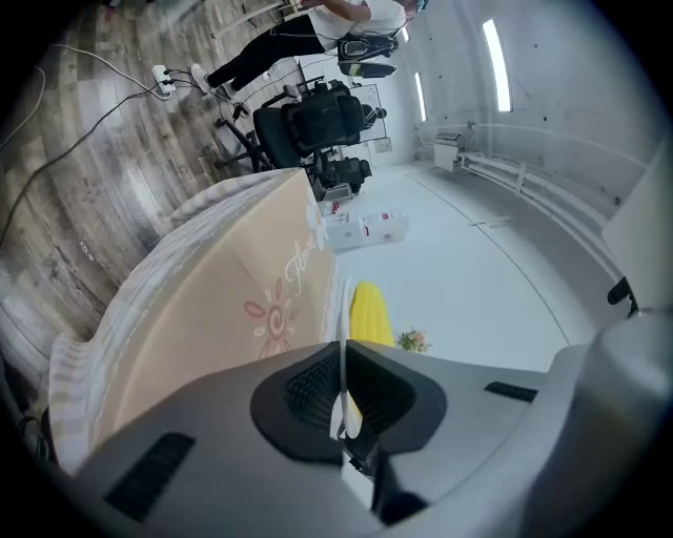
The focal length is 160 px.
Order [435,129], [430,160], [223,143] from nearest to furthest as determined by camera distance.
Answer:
[223,143]
[435,129]
[430,160]

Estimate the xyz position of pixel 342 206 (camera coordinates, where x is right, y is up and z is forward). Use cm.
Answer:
(7.7, 100.1, 268.9)

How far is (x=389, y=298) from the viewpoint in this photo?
1.088 meters

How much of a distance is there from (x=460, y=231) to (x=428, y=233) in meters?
0.356

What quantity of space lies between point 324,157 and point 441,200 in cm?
192.4

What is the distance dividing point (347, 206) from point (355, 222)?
129.1cm

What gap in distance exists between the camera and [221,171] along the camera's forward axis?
35.51 inches

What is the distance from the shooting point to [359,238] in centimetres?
158.4

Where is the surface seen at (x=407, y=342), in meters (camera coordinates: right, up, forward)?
(0.340, -0.385, 0.693)

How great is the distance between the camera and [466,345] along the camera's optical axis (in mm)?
698

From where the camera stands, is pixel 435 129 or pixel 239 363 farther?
pixel 435 129

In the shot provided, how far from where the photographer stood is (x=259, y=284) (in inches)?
7.08

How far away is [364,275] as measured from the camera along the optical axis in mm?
1324

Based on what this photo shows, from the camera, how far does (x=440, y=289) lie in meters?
1.024

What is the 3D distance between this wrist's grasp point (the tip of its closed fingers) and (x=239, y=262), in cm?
13.3

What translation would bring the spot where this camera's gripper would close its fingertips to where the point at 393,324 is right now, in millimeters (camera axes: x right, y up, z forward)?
(343, -329, 821)

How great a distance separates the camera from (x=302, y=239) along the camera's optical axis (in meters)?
0.326

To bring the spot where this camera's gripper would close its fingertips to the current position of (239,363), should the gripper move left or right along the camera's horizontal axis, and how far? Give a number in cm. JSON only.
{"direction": "left", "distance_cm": 10.4}

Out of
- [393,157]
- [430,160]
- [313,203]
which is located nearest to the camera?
[313,203]

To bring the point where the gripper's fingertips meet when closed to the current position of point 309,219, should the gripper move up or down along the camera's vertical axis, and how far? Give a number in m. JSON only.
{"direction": "up", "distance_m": 0.164}

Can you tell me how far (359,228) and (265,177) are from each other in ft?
3.942

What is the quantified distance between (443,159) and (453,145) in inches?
18.29

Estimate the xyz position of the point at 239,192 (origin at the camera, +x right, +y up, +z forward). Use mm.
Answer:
(-294, 211, 406)

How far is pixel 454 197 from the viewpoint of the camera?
206.0 centimetres

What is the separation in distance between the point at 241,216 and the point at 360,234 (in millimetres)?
1450

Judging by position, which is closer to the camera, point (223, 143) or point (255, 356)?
point (255, 356)
